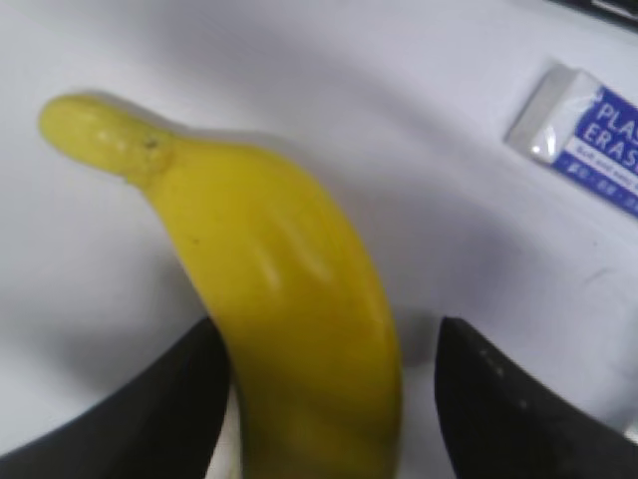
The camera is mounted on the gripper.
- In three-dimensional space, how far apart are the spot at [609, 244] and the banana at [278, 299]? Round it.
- 9 cm
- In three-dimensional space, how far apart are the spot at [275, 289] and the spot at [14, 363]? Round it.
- 6 cm
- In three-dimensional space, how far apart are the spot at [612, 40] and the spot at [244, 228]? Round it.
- 9 cm
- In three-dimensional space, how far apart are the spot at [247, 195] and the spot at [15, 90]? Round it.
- 5 cm
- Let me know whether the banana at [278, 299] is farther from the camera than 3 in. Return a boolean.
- true
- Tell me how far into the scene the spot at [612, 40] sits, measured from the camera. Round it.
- 11 cm
